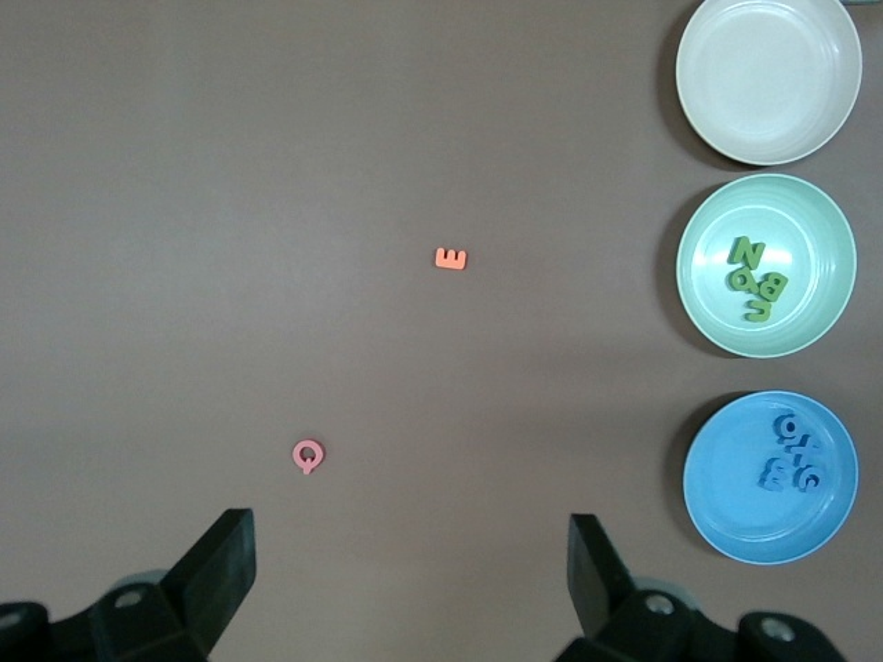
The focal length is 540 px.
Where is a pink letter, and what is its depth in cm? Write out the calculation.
Position in the image: (308, 454)
Endpoints: (296, 464), (321, 443)
Apparent size = sqrt((321 - 296)^2 + (464 - 443)^2) = 33 px
Actual size: about 3.7 cm
Distance from the camera = focal length * actual size / apparent size = 540 * 3.7 / 33 = 60.5 cm
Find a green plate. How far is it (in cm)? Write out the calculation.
Position in the image: (834, 277)
Endpoints: (766, 174), (766, 357)
Apparent size = 357 - 174 = 183 px
Actual size: about 19.8 cm
Distance from the camera = focal length * actual size / apparent size = 540 * 19.8 / 183 = 58.4 cm
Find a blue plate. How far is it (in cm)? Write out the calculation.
Position in the image: (729, 486)
Endpoints: (771, 390), (771, 564)
Apparent size = 564 - 390 = 174 px
Actual size: about 20.0 cm
Distance from the camera = focal length * actual size / apparent size = 540 * 20.0 / 174 = 62.1 cm
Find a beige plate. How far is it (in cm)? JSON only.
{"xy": [769, 77], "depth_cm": 58.1}
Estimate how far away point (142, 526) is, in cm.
60.2
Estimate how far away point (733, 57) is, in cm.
57.8
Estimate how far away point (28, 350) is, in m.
0.58
